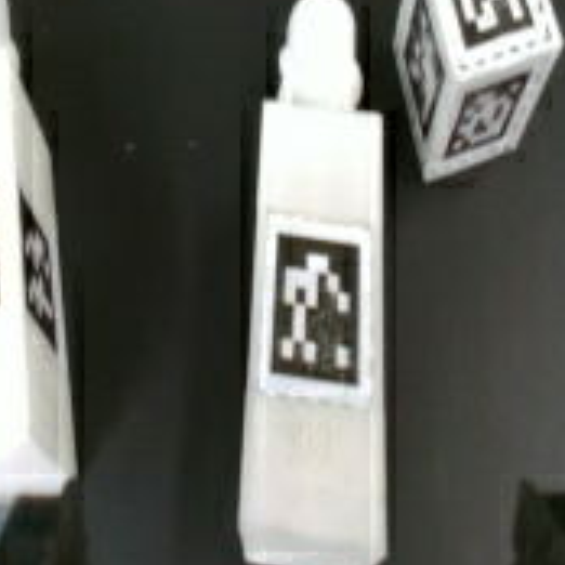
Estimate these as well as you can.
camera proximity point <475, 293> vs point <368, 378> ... Point <368, 378>
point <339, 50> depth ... 141 millimeters
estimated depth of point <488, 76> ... 138 millimeters
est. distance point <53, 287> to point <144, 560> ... 50 millimeters
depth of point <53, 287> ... 144 millimeters
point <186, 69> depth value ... 168 millimeters
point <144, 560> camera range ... 134 millimeters
